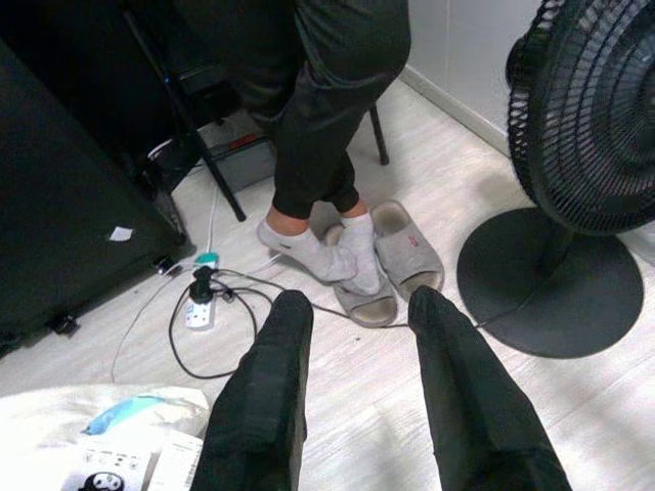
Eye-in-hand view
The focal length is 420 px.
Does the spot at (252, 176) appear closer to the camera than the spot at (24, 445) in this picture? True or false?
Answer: false
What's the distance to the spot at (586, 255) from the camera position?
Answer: 77.7 cm
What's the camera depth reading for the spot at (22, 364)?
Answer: 93.9 cm
